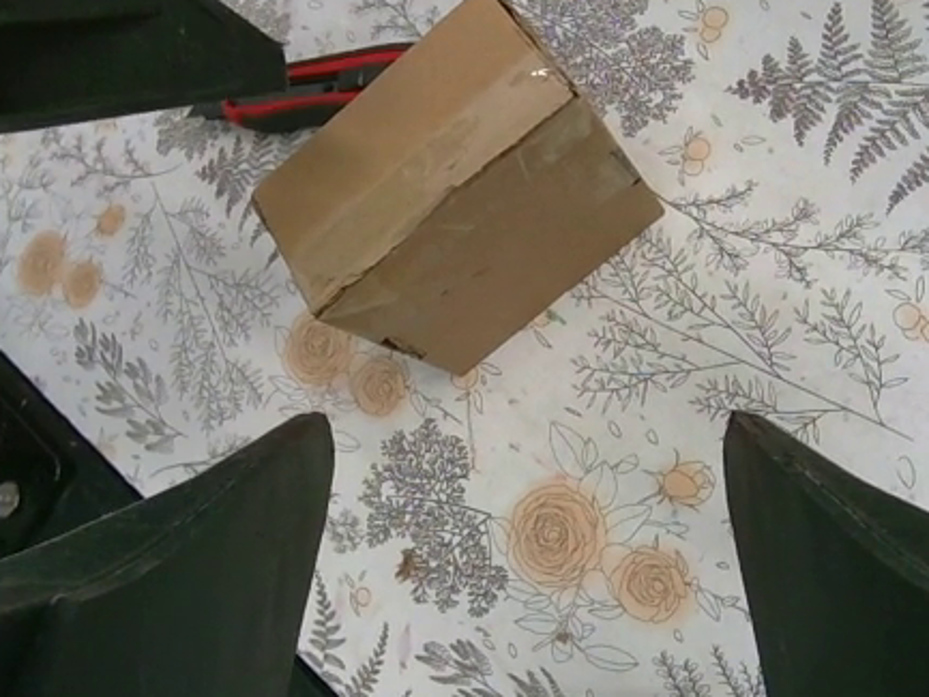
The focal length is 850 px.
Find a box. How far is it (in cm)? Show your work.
Position in the image: (470, 187)
Edge pixels: (316, 314), (578, 95)
Span in the image = √((578 − 316)² + (314 − 95)²) = 341 px
True span ≈ 10.6 cm
Depth = focal length × true span / span in the image = 850 × 10.6 / 341 = 26.4 cm
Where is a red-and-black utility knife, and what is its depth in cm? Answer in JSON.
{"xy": [322, 84], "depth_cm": 41.4}
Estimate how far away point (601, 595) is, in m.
0.315
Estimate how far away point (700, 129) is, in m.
0.344
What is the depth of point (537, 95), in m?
0.255
